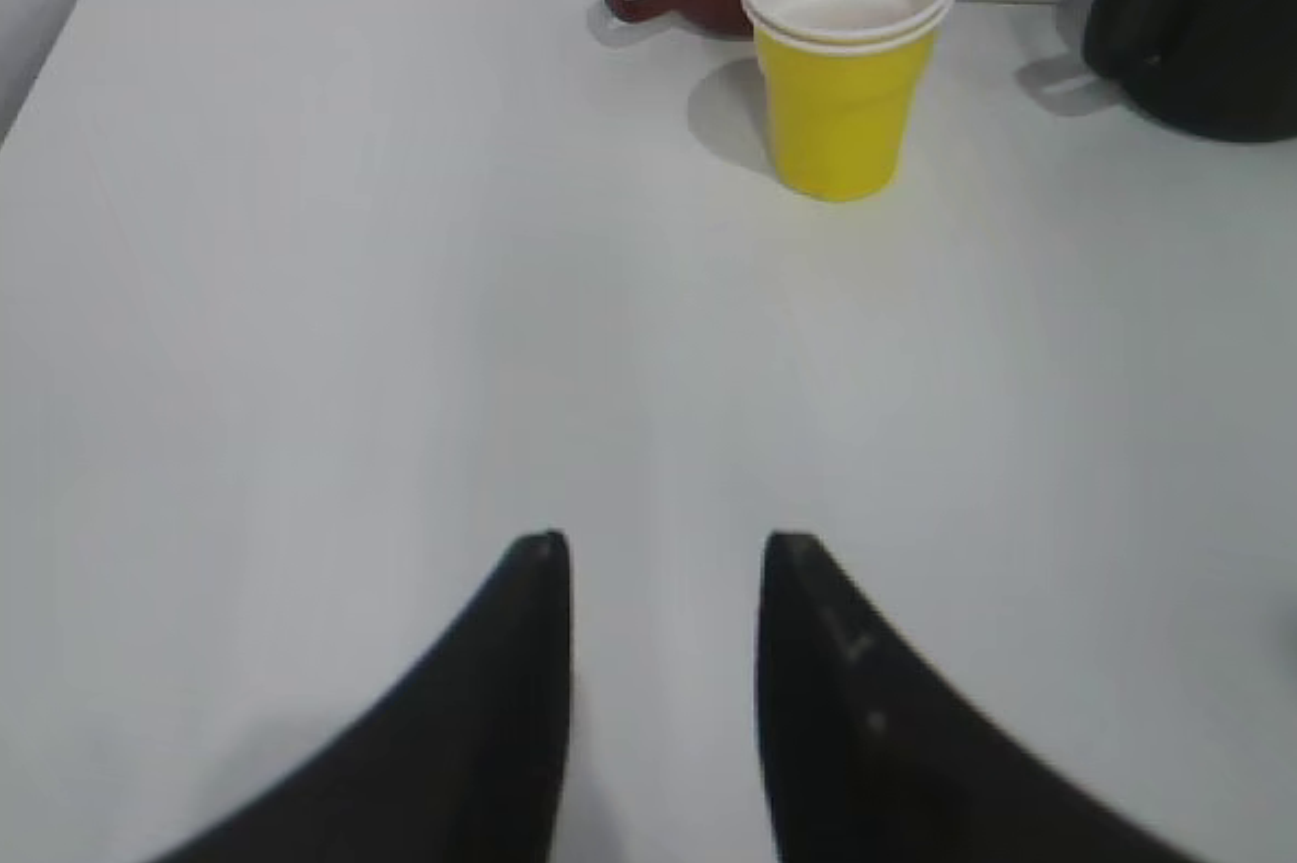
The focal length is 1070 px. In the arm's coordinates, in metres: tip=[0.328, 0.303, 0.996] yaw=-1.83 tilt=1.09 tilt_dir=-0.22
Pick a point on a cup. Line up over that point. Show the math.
Cup: pixel (848, 53)
Going straight down, the gripper lands: below the picture
Gap right in the picture ≈ 0.057 m
Gap up in the picture ≈ 0.244 m
Picture right, in the arm's axes = (cos(yaw), sin(yaw)) = (cos(-1.83), sin(-1.83)) = (-0.256, -0.967)
Picture up, in the arm's axes = (-sin(yaw), cos(yaw)) = (0.967, -0.256)
Move = gap right × picture right + gap up × picture up = 0.057 × (-0.256, -0.967) + 0.244 × (0.967, -0.256) = (0.221, -0.118) m
New position = tip + move = (0.328, 0.303) + (0.221, -0.118) = (0.549, 0.185) m
Length of the move = √(0.221² + (-0.118)²) = 0.251 m
Lined up before moving (within 0.02 m)? 0.251 ≥ 0.02, so no
